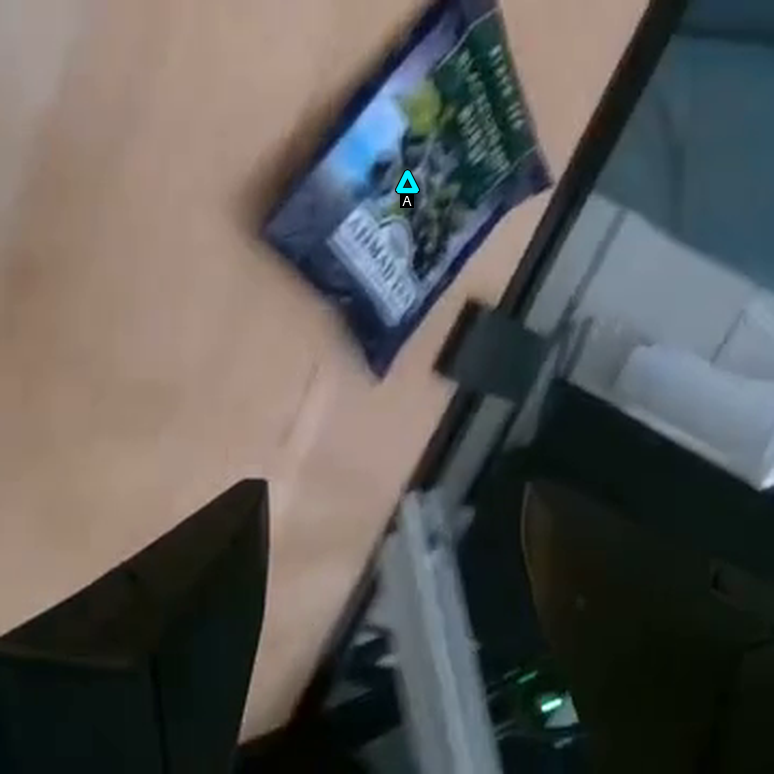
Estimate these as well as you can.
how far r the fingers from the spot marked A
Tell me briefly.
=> Estimated at 8.3 cm.
